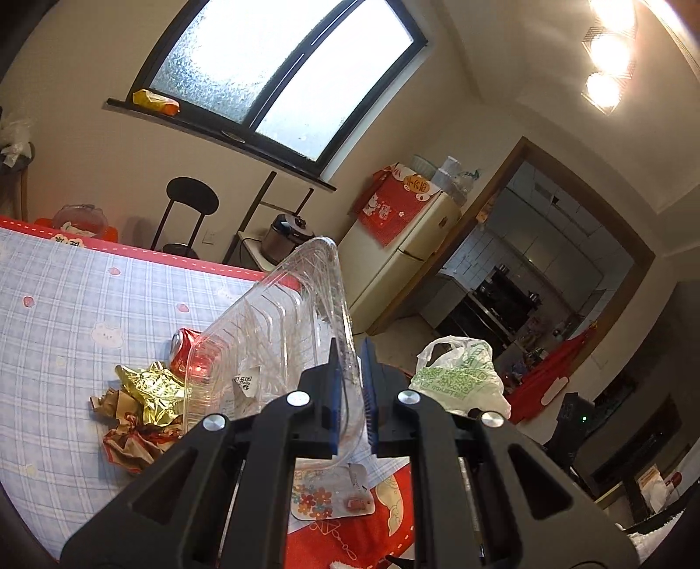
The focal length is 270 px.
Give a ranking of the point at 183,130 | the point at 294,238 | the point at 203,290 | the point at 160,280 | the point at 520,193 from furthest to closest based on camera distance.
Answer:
the point at 520,193
the point at 294,238
the point at 183,130
the point at 203,290
the point at 160,280

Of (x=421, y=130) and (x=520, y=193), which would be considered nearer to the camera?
(x=421, y=130)

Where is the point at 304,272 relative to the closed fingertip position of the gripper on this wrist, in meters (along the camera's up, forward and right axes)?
(0.039, 0.010, -0.024)

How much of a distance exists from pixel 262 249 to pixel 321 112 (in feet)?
3.140

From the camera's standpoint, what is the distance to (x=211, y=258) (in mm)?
1587

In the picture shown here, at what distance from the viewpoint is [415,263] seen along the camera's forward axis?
2051 millimetres

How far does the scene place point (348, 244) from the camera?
2056 millimetres

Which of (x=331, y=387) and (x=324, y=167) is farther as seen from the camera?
(x=324, y=167)

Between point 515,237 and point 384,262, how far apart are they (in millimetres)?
2510

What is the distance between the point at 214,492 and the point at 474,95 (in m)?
2.858

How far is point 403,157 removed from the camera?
203.2cm

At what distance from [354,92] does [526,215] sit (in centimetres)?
293.3

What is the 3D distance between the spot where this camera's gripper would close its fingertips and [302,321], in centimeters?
2.8

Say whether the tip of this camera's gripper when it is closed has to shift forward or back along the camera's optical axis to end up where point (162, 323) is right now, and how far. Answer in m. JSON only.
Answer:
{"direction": "forward", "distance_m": 0.281}

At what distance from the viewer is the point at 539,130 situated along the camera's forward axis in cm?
158.3

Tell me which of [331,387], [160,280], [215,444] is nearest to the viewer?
[215,444]

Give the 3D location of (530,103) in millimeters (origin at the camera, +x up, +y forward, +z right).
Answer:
(1376, 1398, 1403)

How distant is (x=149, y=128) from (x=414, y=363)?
2793 millimetres

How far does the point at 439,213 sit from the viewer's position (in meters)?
1.733

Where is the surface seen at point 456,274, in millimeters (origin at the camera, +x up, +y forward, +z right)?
(95, 3783, 1574)

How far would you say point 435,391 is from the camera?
30.4cm

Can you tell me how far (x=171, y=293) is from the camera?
47.9cm

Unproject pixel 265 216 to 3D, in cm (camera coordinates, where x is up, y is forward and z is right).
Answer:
(41.0, 164.7, -54.1)

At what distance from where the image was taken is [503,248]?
349.7cm

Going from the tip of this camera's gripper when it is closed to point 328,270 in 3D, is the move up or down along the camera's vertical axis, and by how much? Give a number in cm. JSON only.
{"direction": "up", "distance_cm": 4.0}

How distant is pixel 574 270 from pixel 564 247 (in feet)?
1.120

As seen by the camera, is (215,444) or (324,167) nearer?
(215,444)
